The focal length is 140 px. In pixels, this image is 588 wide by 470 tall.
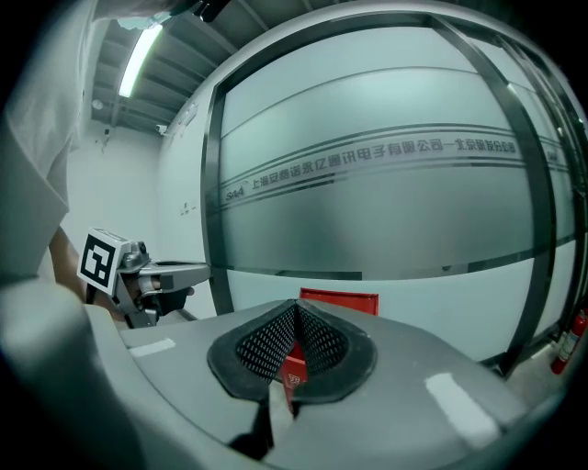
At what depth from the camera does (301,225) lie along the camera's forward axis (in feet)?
2.37

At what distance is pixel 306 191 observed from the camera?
0.70 m

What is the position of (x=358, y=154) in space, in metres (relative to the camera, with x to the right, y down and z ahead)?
(0.291, -0.359, 0.556)

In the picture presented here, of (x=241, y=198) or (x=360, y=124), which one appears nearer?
(x=360, y=124)

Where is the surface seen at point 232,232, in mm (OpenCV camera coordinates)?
(-460, -1, 973)

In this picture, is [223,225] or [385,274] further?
[223,225]

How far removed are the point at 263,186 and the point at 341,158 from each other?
48.0 centimetres

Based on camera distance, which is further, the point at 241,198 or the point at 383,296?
the point at 241,198

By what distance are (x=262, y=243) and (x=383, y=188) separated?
71.9 cm

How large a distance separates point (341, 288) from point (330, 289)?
0.06m

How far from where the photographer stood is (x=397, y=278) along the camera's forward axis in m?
0.52

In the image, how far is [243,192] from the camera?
899 millimetres

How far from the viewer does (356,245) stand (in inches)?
23.69

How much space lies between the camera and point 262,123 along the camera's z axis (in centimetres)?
80.1

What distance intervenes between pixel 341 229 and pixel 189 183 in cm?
158.6

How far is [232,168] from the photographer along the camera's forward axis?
36.97 inches

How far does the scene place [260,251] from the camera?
86.6 cm
